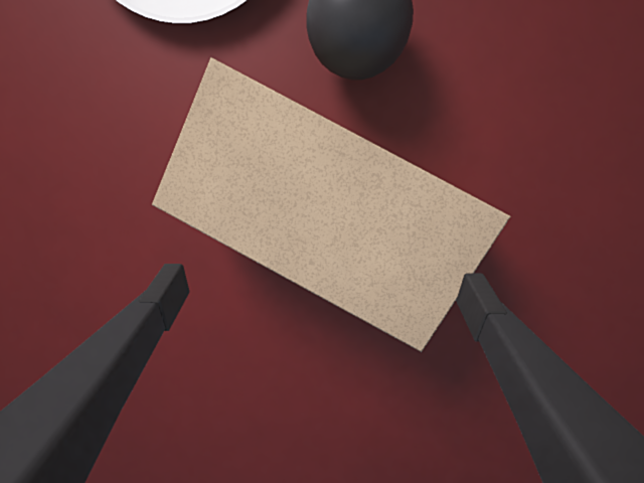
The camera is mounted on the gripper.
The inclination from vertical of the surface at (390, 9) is 54°.
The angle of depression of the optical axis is 78°.
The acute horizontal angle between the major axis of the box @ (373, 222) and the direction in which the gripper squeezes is 26°.
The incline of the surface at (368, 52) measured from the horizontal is 52°.
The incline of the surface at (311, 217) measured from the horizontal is 0°.
